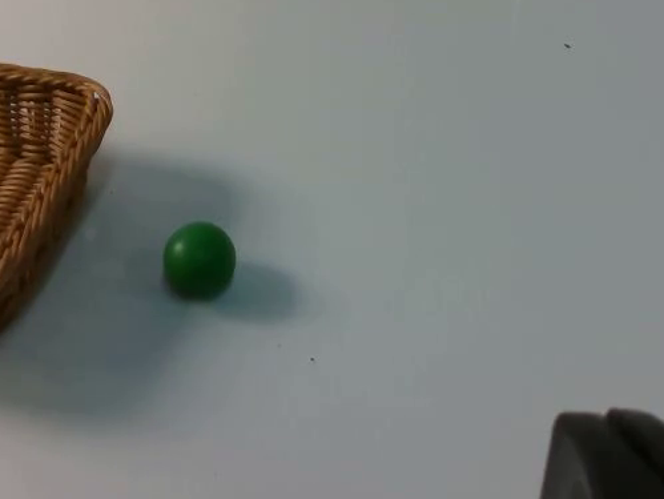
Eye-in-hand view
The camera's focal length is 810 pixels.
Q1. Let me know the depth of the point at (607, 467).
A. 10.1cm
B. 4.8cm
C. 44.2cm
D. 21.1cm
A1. A. 10.1cm

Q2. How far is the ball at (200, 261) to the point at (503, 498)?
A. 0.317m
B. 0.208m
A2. B. 0.208m

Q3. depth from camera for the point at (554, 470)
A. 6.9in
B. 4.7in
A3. B. 4.7in

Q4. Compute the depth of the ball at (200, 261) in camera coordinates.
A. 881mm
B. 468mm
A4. B. 468mm

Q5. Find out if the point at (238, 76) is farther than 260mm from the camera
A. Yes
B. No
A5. A. Yes

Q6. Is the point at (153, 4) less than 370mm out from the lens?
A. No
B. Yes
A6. A. No

